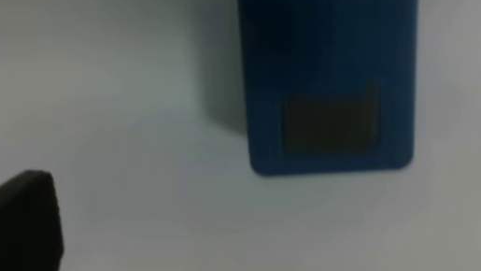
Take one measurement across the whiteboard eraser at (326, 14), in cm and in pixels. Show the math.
Actual size: about 5.0 cm
Edge pixels: (239, 14), (417, 14)
Size in pixels = 417 - 239 = 178 px
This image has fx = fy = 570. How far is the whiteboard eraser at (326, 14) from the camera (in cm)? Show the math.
Depth = focal length * actual size / size in pixels = 570 * 5.0 / 178 = 16.0 cm
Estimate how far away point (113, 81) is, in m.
0.189
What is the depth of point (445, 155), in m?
0.200
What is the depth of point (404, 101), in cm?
16.7
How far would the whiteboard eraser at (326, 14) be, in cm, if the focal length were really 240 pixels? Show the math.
Depth = focal length * actual size / size in pixels = 240 * 5.0 / 178 = 6.7 cm
